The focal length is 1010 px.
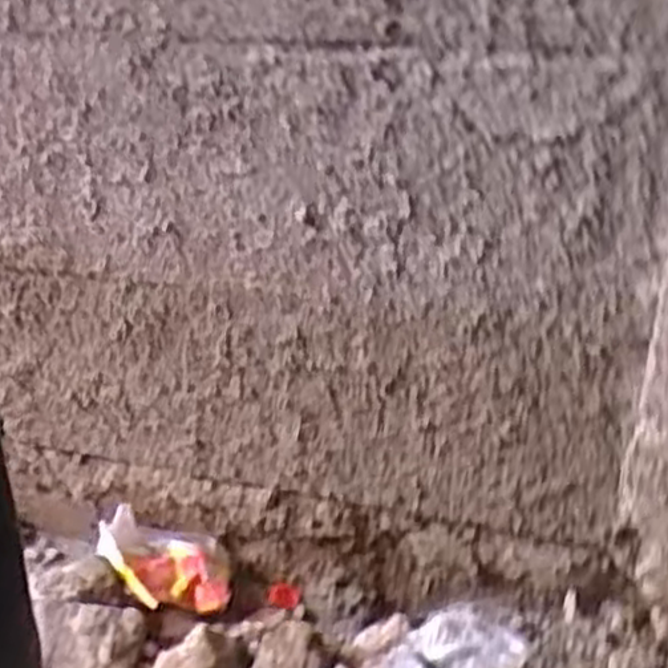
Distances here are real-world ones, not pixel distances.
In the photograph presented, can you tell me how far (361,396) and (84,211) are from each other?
0.921 ft

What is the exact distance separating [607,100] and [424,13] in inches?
5.14

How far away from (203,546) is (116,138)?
42.2 centimetres

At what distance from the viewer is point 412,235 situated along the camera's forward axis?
763mm

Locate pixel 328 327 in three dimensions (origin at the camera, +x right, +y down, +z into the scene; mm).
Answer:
(-5, -5, 827)

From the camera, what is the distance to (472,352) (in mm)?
800

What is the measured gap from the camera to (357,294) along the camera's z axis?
2.642 ft

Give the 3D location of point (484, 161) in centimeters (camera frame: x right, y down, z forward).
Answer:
(10.4, -11.9, 71.6)

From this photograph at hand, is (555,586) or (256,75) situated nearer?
(256,75)

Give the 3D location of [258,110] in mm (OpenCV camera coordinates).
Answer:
(-56, -163, 750)

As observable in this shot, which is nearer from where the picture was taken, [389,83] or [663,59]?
[663,59]

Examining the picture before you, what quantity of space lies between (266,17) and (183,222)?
0.185 metres

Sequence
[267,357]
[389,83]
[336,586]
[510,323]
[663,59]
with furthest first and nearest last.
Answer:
1. [336,586]
2. [267,357]
3. [510,323]
4. [389,83]
5. [663,59]

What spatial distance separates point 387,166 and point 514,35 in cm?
12.4

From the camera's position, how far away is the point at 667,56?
0.641m

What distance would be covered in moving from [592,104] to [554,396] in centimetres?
23.9

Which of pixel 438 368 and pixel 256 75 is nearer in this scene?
pixel 256 75

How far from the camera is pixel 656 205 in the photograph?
2.253 feet

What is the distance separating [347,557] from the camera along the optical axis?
0.963 metres

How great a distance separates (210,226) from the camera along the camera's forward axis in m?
0.816

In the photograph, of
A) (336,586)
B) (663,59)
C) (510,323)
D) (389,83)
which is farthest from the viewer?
(336,586)

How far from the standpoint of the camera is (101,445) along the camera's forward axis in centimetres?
98.6

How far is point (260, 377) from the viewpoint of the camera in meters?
0.879
